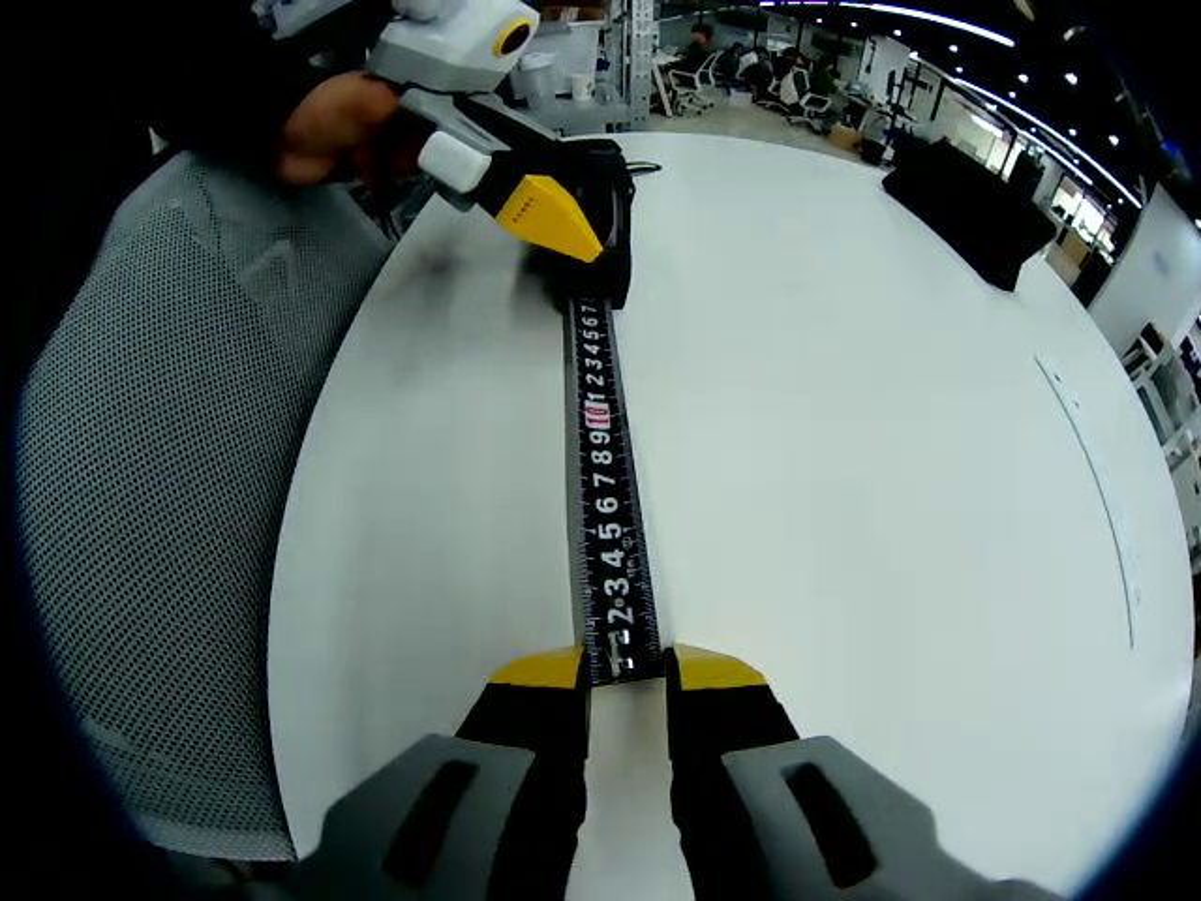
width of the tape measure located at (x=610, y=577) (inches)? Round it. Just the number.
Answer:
1
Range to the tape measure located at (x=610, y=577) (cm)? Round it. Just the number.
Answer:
13
